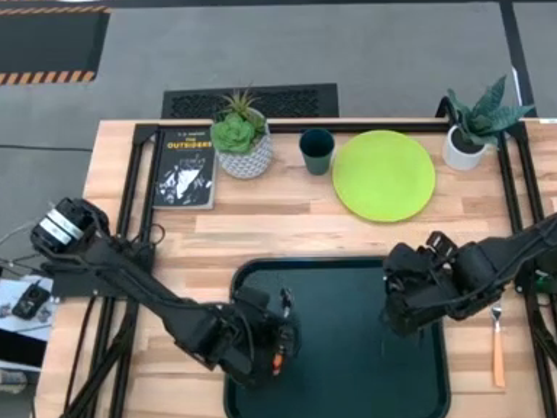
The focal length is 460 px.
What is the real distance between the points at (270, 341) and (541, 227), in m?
0.504
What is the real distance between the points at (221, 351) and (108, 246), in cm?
23.8
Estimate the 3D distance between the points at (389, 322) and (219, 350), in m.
0.270
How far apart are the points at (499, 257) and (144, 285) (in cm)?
49.5
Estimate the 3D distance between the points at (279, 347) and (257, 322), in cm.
5.8
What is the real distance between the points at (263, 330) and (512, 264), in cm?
45.4
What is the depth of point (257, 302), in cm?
82.3
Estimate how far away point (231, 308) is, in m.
0.894
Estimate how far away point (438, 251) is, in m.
0.773
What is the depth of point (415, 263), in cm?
72.7
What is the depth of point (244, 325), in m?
0.803
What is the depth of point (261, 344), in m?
0.838
